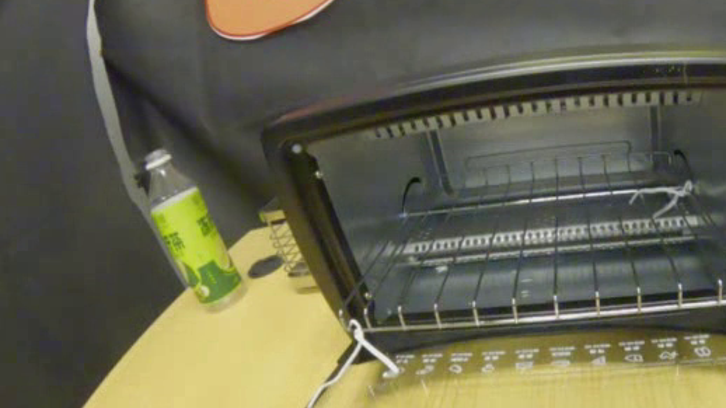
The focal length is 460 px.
In the depth comparison of the point at (463,58) and the point at (457,82), the closer one is the point at (457,82).
From the viewpoint of this photo, the point at (508,356) is twenty-seven centimetres away.
The distance separating the point at (436,226) and the point at (508,356) is roughly fifteen centimetres.
Measured from the camera, the point at (436,226) sits behind the point at (342,317) by ten centimetres.
Seen from the camera, the point at (248,184) lies at a depth of seventy-six centimetres.
